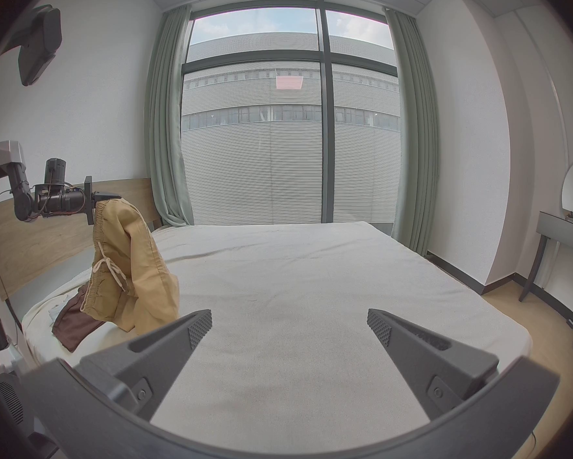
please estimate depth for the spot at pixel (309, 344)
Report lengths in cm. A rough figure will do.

Its depth is about 36 cm.

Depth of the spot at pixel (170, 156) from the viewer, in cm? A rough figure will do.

Depth: 123 cm.

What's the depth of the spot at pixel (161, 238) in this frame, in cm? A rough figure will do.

Roughly 111 cm from the viewpoint.

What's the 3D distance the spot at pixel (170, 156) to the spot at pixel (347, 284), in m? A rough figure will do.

Approximately 1.63 m.

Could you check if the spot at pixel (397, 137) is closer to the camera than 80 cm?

No

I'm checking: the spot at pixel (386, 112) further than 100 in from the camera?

No

